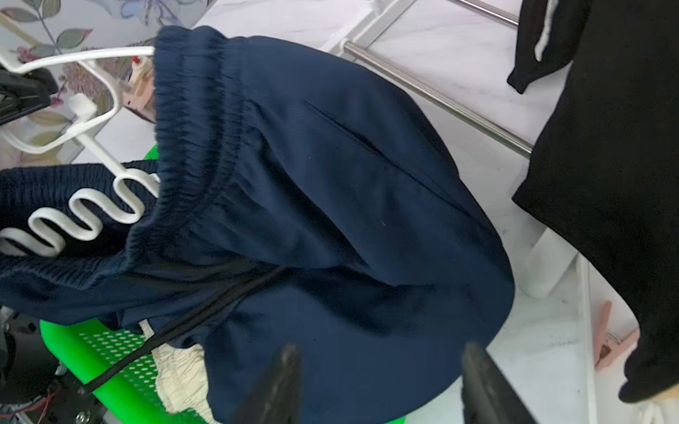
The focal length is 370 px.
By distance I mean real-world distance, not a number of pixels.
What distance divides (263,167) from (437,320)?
16.4 centimetres

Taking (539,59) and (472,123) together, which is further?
(472,123)

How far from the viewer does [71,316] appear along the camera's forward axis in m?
0.321

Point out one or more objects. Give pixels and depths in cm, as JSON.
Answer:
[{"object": "navy shorts", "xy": [320, 194], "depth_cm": 21.1}]

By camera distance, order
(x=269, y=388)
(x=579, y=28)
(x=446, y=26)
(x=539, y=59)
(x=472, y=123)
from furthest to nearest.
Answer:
1. (x=446, y=26)
2. (x=472, y=123)
3. (x=539, y=59)
4. (x=579, y=28)
5. (x=269, y=388)

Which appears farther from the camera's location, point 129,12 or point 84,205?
point 129,12

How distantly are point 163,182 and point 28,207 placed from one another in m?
0.145

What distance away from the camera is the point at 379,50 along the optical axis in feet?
1.786

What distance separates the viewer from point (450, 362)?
276mm

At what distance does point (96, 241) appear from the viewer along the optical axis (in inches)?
11.84

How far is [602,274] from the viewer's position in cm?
29.0

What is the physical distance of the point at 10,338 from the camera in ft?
1.393

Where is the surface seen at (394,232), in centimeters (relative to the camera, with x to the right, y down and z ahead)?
(3.6, 1.1, 23.4)

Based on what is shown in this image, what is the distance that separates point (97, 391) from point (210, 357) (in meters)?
0.115

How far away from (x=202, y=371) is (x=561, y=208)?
33.7 cm

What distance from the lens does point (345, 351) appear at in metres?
0.285

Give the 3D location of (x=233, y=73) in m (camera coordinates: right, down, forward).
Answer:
(-0.053, -0.067, 0.186)

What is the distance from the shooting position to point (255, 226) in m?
0.252
